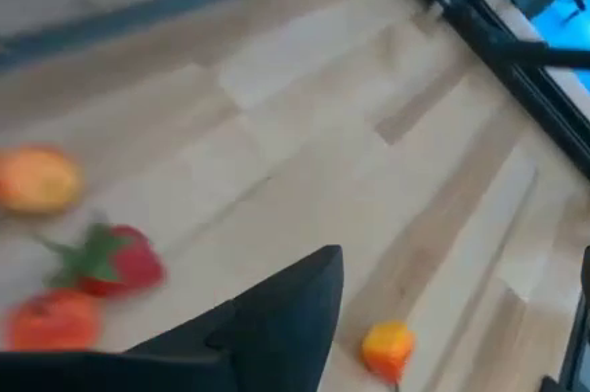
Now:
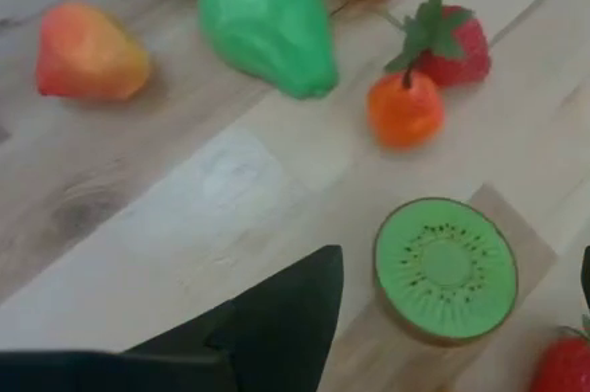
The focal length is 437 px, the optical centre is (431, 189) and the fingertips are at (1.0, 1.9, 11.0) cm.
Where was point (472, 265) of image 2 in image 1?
out of view
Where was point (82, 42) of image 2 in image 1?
out of view
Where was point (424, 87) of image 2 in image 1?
[67, 311]
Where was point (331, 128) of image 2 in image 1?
out of view
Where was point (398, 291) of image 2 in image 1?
out of view
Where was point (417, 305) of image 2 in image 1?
out of view
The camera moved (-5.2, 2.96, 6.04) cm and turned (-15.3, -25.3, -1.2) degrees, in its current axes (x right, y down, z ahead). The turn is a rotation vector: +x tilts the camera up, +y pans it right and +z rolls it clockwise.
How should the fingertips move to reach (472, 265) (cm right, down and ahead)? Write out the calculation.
Same point in image 1: out of view, so can't triangulate
Depth ~ 14.6 cm
Right of the camera = (x - centre x) * depth / focal length = (472 - 431) * 14.6 / 437 = 1.4 cm
Down from the camera = (y - centre y) * depth / focal length = (265 - 189) * 14.6 / 437 = 2.5 cm
Offset = (right, down, depth) - fingertips = (1.4, 2.5, 14.6) - (1.0, 1.9, 11.0) = (0.4, 0.6, 3.6) cm
Between the fingers? no
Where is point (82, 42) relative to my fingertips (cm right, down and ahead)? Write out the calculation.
Same point in image 1: out of view, so can't triangulate
Depth ~ 13.7 cm
Right of the camera ~ -11.1 cm
Down from the camera ~ -4.7 cm
Offset = (right, down, depth) - fingertips = (-11.1, -4.7, 13.7) - (1.0, 1.9, 11.0) = (-12.1, -6.6, 2.7) cm
Between the fingers? no
